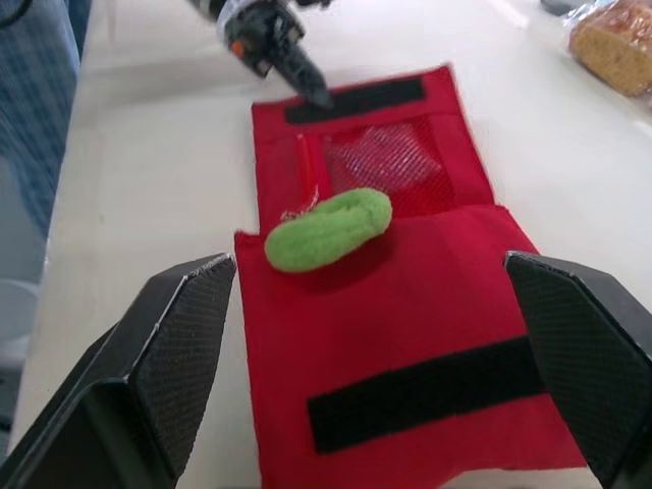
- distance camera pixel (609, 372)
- Roughly 6 centimetres
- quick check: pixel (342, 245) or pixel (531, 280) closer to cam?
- Pixel (531, 280)
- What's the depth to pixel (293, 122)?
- Roughly 33 centimetres
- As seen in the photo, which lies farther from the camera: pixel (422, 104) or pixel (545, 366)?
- Pixel (422, 104)
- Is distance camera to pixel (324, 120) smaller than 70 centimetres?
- Yep
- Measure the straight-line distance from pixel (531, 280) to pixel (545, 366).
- Roughly 2 centimetres
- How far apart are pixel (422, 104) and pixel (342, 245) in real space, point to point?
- Roughly 17 centimetres
